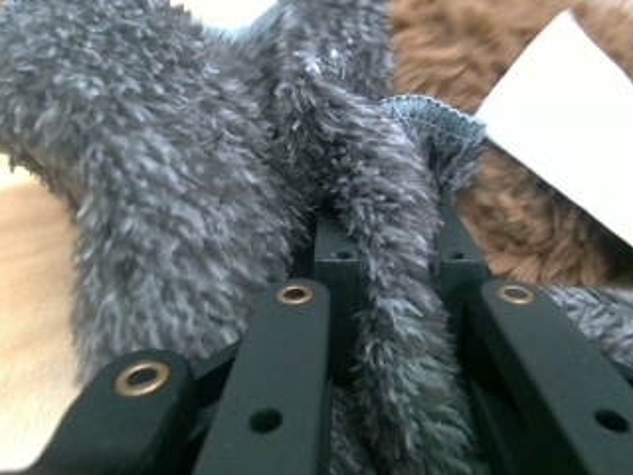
Prompt: How much distance separates the camera from the point at (370, 305)?
Response: 8.2 centimetres.

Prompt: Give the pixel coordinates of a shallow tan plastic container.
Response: I can't tell, because I don't see any shallow tan plastic container.

Prompt: Please tell me the depth of the point at (182, 123) as seen from the camera.
Response: 10.4 centimetres.

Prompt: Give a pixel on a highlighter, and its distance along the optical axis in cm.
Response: I can't tell, because I don't see any highlighter.

Prompt: How far does the camera sit from the grey garment located at (370, 246)?
Response: 8.6 centimetres.

